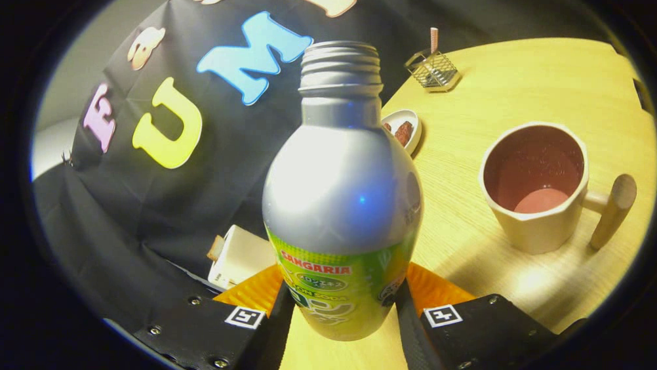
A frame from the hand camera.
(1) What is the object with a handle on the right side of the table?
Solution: It is a cream-coloured mug with a reddish-brown inside.
(2) For the silver bottle at x=341, y=193 and the small white dish at x=404, y=129, which is farther from the camera?
Solution: The farther one is the small white dish.
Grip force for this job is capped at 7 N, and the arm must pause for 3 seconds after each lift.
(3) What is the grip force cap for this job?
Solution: The grip force is capped at 7 N.
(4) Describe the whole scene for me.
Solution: A gripper with orange pads holds a silver metal bottle with a green label over a pale wooden table. A mug, a small white dish and a little metal mesh item are on the table. Behind it, colourful letters are fixed to a black cloth.
(5) I need to know which is nearer the camera, the white box at x=241, y=255 or the point at x=438, y=290.
Solution: The point at x=438, y=290, by the look of it.
(6) Report the depth value at the surface at x=450, y=278. (Unit: mm)
Solution: Roughly 190 mm.
(7) How far off is the wooden table at x=510, y=81 from whoever took this picture (mm)?
Solution: 262 mm.
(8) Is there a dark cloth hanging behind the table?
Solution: Yes, a black cloth hangs behind the table.
